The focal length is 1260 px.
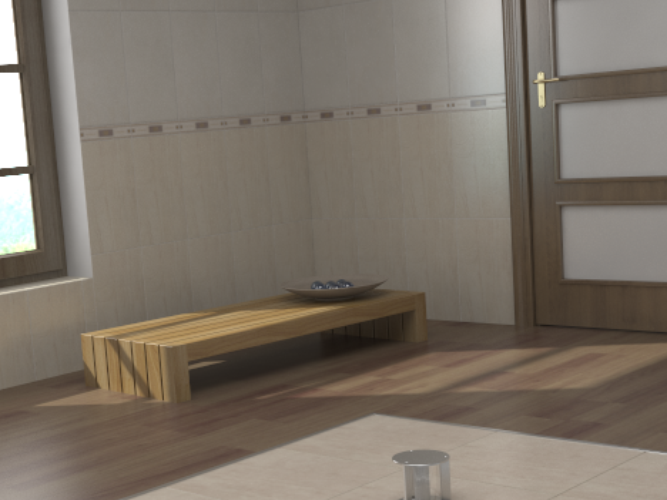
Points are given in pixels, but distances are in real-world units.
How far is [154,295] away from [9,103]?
1.12 m

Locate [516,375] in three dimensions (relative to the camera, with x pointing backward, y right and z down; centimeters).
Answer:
(-491, 69, 48)

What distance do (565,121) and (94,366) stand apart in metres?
2.34

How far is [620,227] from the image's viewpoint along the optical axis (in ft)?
18.6

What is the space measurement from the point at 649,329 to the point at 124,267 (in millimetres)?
2324

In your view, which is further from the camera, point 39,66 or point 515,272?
point 515,272

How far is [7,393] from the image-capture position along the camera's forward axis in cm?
511

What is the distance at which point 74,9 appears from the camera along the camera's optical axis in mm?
5495

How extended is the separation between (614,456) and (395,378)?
1.38m

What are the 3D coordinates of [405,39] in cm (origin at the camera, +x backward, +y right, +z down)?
(-621, 34, -101)

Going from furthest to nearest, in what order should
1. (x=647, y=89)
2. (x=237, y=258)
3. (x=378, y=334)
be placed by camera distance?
(x=237, y=258), (x=378, y=334), (x=647, y=89)

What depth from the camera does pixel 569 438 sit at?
3.96 meters

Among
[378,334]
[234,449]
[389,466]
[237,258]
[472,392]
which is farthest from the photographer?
[237,258]

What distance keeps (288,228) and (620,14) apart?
1977 millimetres

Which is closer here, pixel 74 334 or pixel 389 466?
pixel 389 466

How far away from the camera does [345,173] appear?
6.55 metres

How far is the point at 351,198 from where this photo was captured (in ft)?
21.5

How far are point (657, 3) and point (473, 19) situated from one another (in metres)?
0.87

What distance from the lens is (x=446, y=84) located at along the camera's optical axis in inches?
240

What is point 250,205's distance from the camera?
6369 millimetres

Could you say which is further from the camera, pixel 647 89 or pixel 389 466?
pixel 647 89

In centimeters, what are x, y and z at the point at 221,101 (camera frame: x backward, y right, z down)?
(-620, -55, -72)

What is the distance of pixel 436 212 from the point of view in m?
6.22
